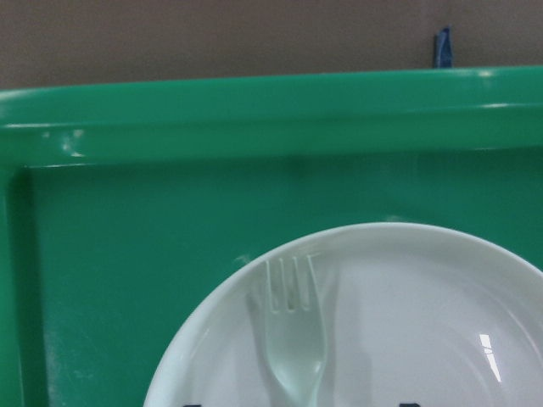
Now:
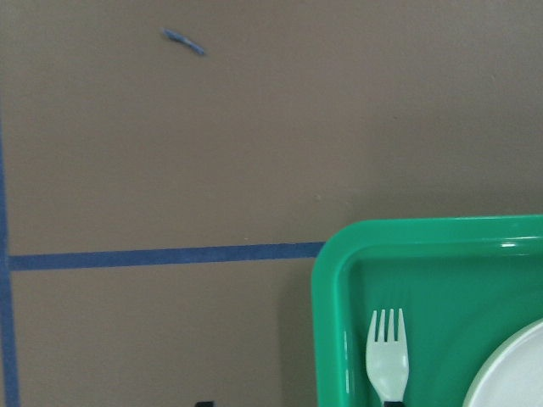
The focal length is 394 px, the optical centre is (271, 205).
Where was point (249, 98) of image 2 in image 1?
out of view
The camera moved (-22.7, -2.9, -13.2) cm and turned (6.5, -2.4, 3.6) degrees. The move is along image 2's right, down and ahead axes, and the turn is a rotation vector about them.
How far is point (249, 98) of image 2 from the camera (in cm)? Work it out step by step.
In image 1: out of view, so can't triangulate
Estimated depth: about 25.5 cm
